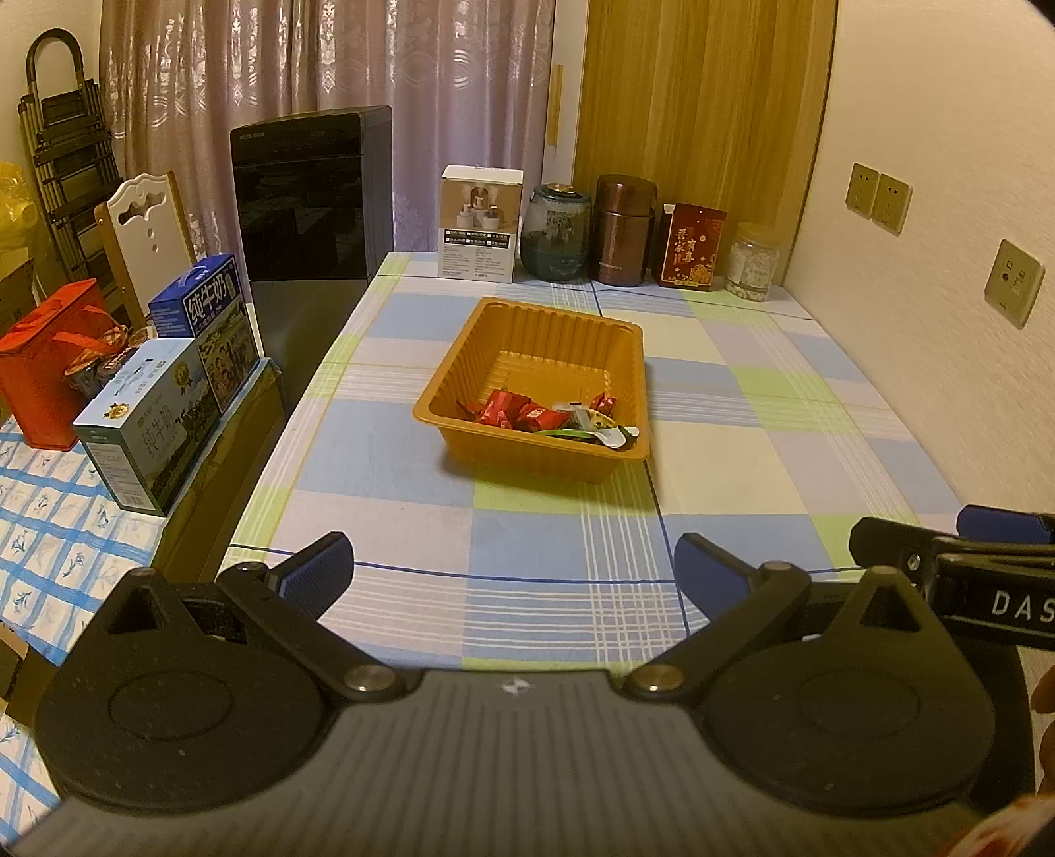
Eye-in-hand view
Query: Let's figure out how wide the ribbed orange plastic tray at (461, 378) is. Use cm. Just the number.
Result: 21.5
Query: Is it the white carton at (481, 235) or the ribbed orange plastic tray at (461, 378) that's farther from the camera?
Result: white carton
